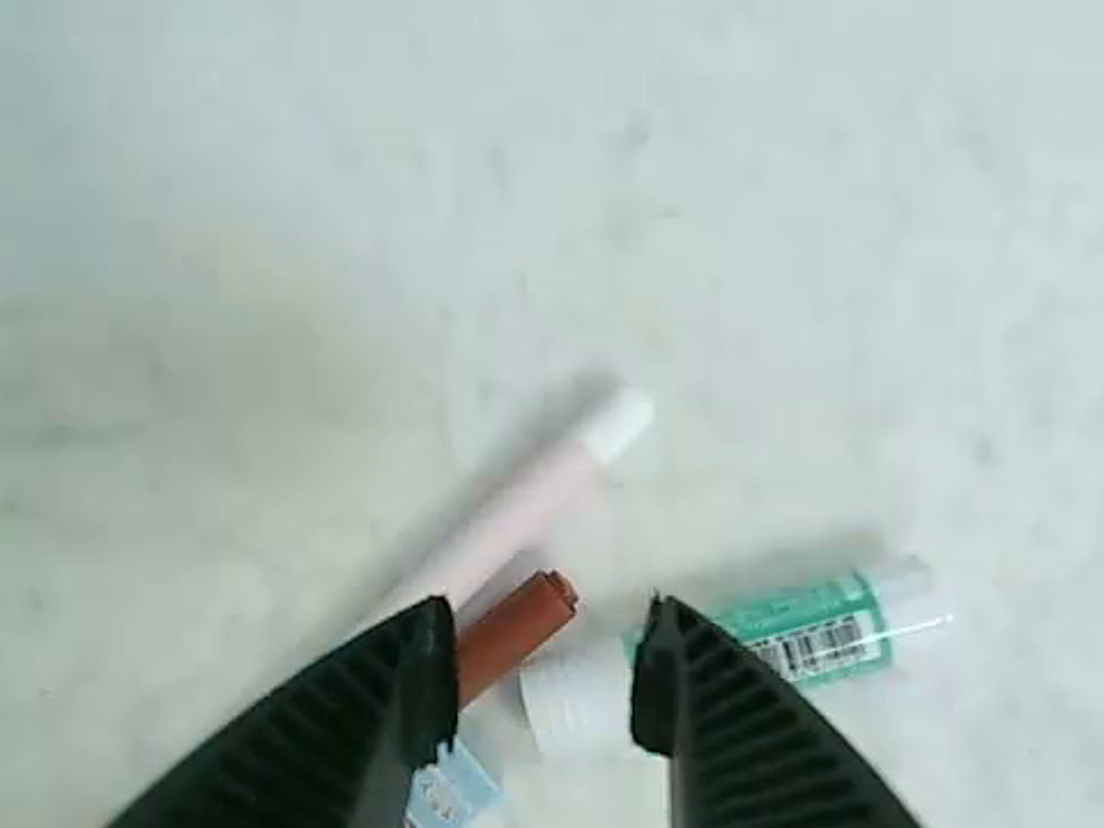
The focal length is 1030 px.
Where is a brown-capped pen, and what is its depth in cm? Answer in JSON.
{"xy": [509, 626], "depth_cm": 21.8}
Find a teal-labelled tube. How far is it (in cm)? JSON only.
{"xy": [813, 622], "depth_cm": 21.3}
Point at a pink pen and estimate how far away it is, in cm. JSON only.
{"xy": [525, 488], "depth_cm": 23.3}
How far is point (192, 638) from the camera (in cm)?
23.2
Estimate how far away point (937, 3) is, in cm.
23.1
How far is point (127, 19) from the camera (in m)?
0.238
